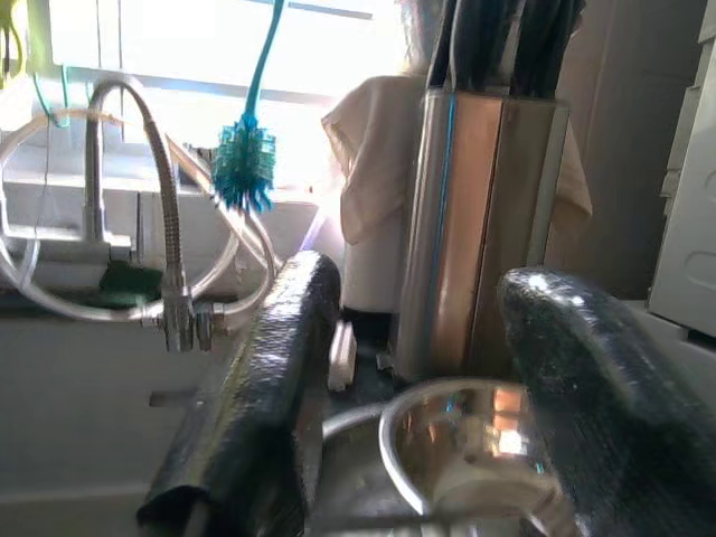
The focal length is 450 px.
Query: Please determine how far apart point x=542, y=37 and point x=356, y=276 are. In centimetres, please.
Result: 26.4 cm.
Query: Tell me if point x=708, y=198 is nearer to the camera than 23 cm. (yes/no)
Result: No.
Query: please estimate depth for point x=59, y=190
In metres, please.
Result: 0.504 m.
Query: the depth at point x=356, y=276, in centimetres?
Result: 46.3 cm.
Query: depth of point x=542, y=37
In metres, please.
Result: 0.324 m.
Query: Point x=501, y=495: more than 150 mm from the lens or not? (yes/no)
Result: Yes.
